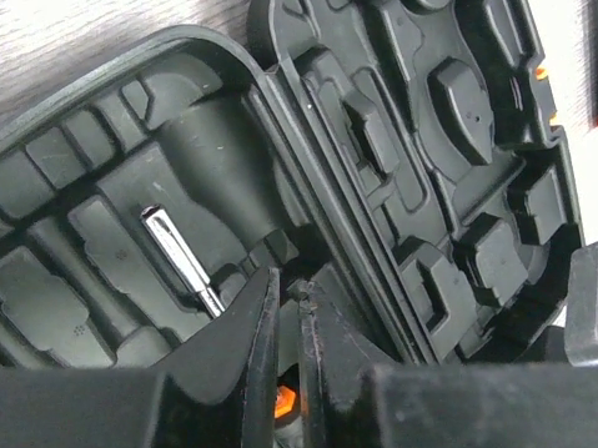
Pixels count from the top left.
What depth does the camera see the spot at (x=588, y=199) at?
A) 40 cm
B) 72 cm
Answer: A
Which one's further back, the spot at (x=187, y=16) or the spot at (x=556, y=200)?
A) the spot at (x=556, y=200)
B) the spot at (x=187, y=16)
Answer: A
How far off is the spot at (x=504, y=217) from whoever took this picture?
A) 31 cm
B) 52 cm
Answer: A
What's the as-the-crow-flies distance from the spot at (x=588, y=199) to the spot at (x=187, y=16)?
A) 16 cm
B) 32 cm
C) 23 cm
D) 47 cm
Answer: B
